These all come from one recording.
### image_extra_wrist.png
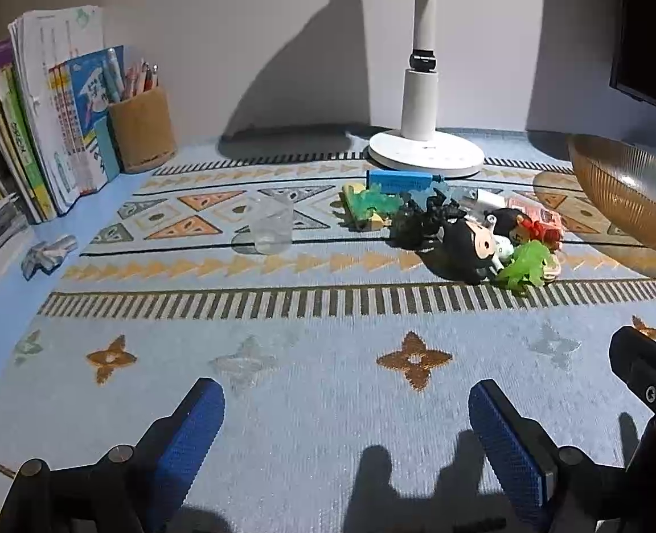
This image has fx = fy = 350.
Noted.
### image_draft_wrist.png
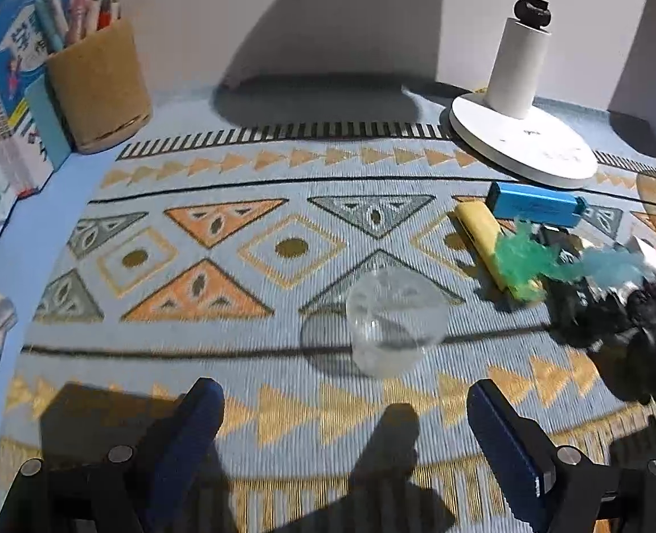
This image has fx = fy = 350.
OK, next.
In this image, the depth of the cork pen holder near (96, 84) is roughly 24.2 centimetres.
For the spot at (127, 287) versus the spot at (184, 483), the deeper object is the spot at (127, 287).
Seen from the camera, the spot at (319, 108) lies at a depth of 30.9 centimetres.
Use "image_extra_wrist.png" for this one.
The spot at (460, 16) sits 39.3 centimetres from the camera.
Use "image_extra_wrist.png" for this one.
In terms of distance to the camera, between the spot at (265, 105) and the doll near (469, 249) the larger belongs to the spot at (265, 105).
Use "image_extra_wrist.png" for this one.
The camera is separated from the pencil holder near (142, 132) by 44.4 centimetres.
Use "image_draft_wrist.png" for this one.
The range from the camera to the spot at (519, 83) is 26.2 centimetres.
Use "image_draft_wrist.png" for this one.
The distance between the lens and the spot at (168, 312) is 16.8 centimetres.
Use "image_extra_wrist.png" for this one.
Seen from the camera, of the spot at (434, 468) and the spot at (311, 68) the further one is the spot at (311, 68).
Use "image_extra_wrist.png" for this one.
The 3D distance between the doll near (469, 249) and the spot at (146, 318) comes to 23.5 centimetres.
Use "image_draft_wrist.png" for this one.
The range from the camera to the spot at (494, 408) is 8.9 centimetres.
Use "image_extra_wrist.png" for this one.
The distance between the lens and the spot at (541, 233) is 24.4 centimetres.
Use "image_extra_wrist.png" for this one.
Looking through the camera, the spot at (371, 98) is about 49.0 centimetres away.
